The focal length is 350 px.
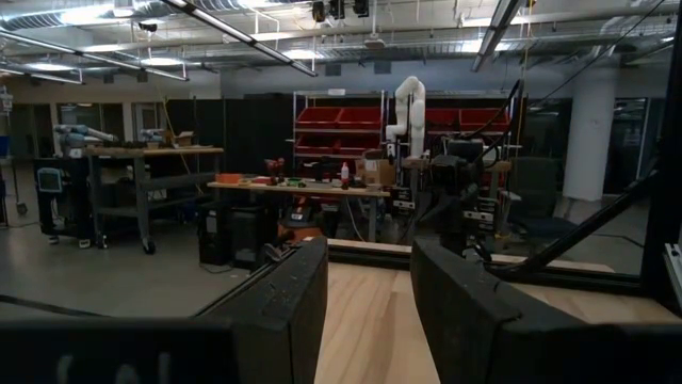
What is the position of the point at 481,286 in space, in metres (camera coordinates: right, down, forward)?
(0.029, 0.019, 0.072)

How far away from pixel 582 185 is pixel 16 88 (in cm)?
764.5

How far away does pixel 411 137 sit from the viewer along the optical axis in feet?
7.897

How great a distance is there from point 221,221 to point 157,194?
1164mm

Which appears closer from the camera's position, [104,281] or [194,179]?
[104,281]

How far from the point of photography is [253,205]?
10.172ft

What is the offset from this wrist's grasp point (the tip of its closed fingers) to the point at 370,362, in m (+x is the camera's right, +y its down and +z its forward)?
(0.024, 0.194, 0.329)

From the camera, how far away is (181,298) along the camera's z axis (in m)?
2.430

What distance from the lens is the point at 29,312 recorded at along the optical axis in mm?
2208

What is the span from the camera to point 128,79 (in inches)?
193.30

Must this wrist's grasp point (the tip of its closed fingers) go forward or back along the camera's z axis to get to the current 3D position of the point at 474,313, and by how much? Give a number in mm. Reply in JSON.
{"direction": "back", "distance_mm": 43}

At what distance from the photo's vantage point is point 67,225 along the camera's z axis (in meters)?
3.473

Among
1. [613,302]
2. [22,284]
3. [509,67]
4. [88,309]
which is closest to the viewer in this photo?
[613,302]

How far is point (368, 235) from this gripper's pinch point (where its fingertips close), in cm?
302.0

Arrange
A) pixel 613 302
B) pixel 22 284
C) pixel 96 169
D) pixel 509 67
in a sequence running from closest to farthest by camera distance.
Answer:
pixel 613 302 → pixel 22 284 → pixel 96 169 → pixel 509 67

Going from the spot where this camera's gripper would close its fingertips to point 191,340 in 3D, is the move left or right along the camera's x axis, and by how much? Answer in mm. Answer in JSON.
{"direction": "left", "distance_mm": 25}

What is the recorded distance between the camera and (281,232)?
2.928m

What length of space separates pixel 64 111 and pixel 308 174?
4.036 m

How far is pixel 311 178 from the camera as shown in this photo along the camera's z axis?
335.3 cm

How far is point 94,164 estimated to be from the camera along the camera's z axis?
3.328 m

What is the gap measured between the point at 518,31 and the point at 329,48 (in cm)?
228.5

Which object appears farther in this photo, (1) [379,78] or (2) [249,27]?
(1) [379,78]

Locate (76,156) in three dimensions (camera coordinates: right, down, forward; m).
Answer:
(-2.620, -0.381, 3.347)

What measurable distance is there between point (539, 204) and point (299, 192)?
215.8cm

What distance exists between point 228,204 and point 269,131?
1.421 m

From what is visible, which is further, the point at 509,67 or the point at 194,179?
the point at 509,67

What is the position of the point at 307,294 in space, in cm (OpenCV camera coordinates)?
(-0.7, 2.0, 7.0)
